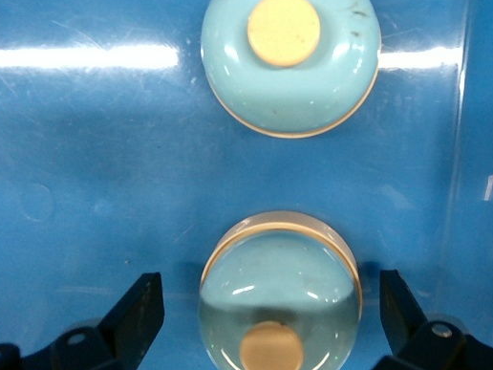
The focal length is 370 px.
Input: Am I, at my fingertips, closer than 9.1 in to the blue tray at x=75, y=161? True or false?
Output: True.
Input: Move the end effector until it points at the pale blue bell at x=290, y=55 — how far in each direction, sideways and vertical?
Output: I'd say 0.4 in to the right and 3.5 in up.
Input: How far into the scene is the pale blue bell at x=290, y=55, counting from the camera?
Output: Around 3.9 in.
